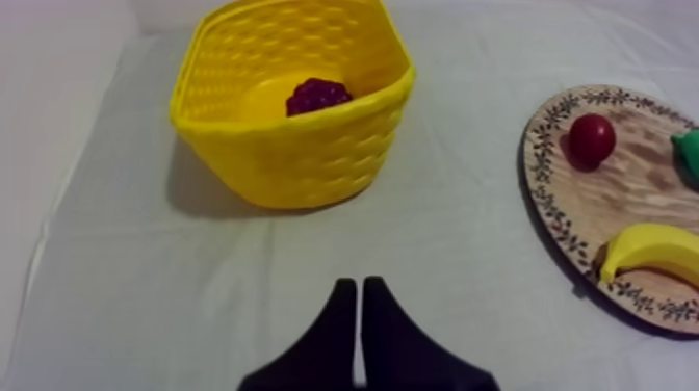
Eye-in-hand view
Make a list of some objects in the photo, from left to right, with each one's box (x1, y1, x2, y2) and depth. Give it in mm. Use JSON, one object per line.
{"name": "yellow basket", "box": [171, 0, 415, 208], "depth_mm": 438}
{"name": "red toy fruit", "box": [286, 78, 353, 116], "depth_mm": 370}
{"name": "round wooden plate", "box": [522, 85, 699, 335], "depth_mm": 321}
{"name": "red toy fruit", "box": [569, 114, 616, 168], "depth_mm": 334}
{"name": "yellow toy banana", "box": [600, 224, 699, 287], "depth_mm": 253}
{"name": "green toy vegetable", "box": [671, 129, 699, 179], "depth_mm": 335}

